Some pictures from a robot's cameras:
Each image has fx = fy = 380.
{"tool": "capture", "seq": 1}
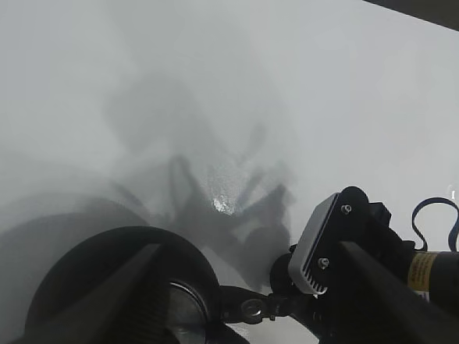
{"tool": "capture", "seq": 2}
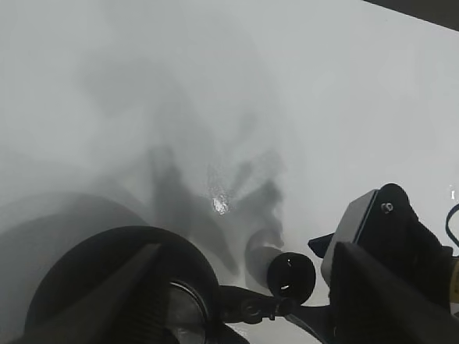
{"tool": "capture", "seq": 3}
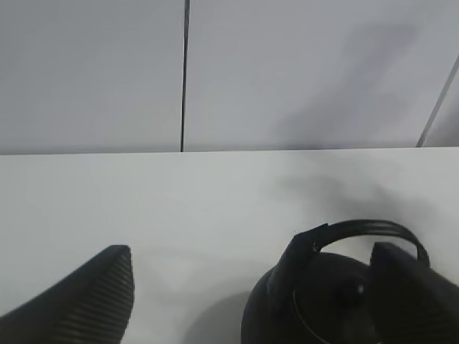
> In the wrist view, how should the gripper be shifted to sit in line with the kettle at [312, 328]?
Right: 41 mm; down: 105 mm
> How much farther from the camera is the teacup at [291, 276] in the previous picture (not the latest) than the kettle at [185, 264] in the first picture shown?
112 mm
